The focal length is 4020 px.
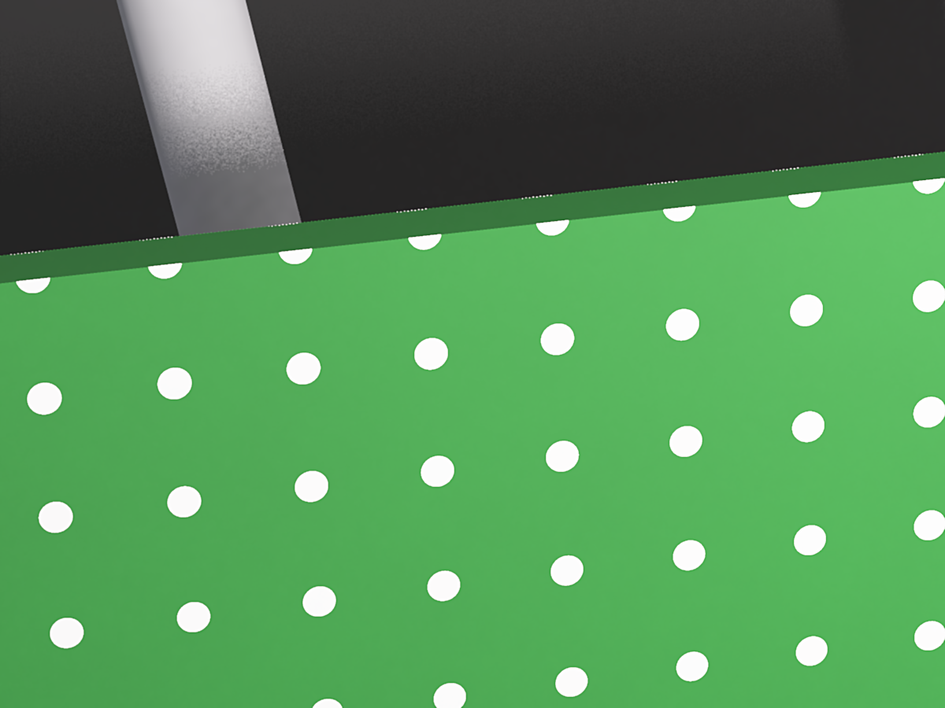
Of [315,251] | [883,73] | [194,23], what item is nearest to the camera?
[315,251]

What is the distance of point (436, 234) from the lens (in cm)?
105.6

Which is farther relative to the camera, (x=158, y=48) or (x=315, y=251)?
(x=158, y=48)

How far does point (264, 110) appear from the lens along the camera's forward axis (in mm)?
1928

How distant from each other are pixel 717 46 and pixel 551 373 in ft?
5.123

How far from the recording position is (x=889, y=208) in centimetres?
107.7

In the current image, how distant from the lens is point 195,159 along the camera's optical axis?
192.1cm

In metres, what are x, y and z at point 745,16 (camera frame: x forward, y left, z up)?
(2.614, -0.177, 0.219)

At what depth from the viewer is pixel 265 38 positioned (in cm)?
255.8

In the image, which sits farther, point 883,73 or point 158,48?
point 883,73

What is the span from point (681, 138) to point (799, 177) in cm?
155.9

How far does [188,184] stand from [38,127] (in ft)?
2.100

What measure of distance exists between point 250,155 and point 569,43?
0.702 meters

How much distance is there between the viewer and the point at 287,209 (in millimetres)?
1951

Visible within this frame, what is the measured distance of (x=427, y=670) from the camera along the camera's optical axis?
43.42 inches

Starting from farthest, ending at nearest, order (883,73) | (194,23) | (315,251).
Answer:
(883,73)
(194,23)
(315,251)

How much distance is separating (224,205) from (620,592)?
852mm

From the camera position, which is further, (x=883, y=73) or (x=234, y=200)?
(x=883, y=73)

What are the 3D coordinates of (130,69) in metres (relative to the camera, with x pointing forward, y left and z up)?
(2.549, 0.217, 0.180)

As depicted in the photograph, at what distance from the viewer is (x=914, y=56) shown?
2.647 metres

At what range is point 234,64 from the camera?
1906mm

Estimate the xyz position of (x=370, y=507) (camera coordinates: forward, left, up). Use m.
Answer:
(1.081, 0.027, -0.041)

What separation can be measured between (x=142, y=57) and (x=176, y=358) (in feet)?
2.843
